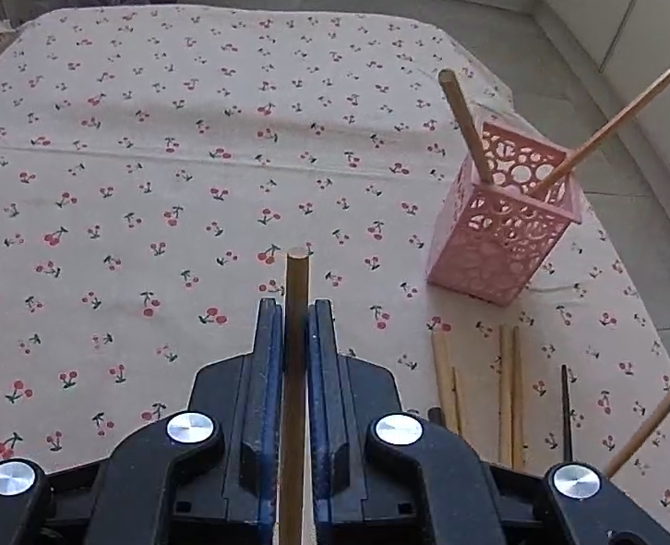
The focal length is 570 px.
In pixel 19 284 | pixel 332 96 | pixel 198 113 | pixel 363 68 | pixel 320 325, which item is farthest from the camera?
pixel 363 68

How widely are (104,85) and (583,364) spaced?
0.459 m

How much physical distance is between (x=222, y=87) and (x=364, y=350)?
10.76 inches

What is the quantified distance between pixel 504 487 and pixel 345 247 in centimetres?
33.8

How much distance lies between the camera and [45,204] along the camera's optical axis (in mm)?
374

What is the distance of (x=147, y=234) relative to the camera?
381 millimetres

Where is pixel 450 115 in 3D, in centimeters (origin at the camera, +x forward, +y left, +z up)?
(52.6, -11.3, 14.8)

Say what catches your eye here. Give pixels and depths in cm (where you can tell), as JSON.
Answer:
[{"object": "cherry-print tablecloth", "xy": [114, 204], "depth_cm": 38.9}, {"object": "wooden chopstick", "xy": [294, 500]}, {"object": "pink perforated holder", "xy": [504, 223], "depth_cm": 35.0}]

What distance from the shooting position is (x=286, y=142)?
1.529 feet

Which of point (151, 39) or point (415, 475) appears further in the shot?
point (151, 39)

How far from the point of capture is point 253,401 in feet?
0.295

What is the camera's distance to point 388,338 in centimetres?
37.2

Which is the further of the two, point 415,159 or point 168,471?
point 415,159

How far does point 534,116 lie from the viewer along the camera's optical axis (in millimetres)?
1065

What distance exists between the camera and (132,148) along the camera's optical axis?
42.7 cm

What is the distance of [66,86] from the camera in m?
0.454

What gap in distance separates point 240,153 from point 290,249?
103mm

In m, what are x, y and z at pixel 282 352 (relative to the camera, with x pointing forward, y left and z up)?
(0.108, 0.010, -0.015)
